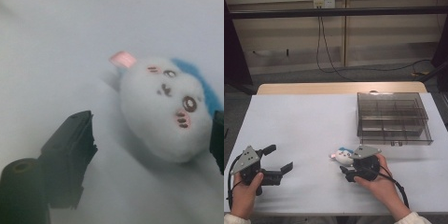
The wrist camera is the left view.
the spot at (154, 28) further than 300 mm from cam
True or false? false
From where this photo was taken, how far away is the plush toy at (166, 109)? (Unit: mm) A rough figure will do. 107
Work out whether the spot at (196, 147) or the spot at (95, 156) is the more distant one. spot at (95, 156)
